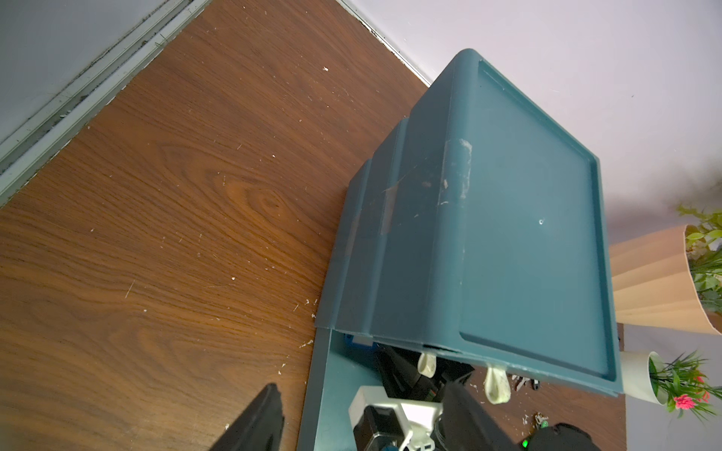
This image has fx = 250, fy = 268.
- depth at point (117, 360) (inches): 9.3
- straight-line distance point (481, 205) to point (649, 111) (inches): 20.4
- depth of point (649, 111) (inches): 16.8
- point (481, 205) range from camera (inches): 6.6
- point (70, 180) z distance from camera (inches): 9.8
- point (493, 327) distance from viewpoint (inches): 5.9
